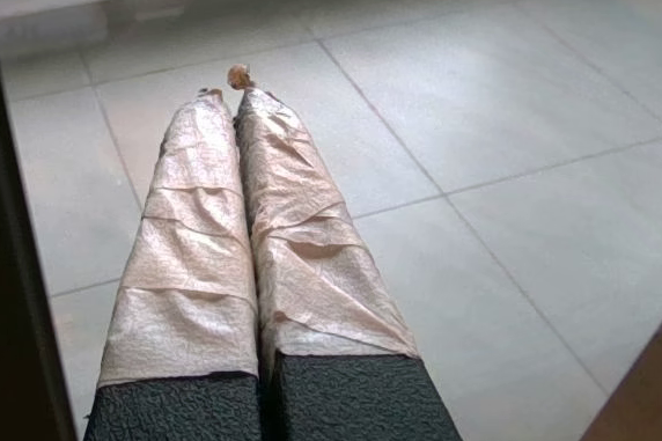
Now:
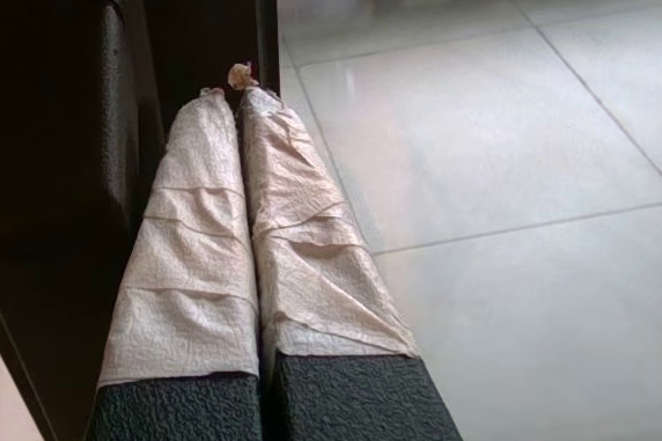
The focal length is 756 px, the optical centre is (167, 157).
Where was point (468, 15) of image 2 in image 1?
[257, 31]
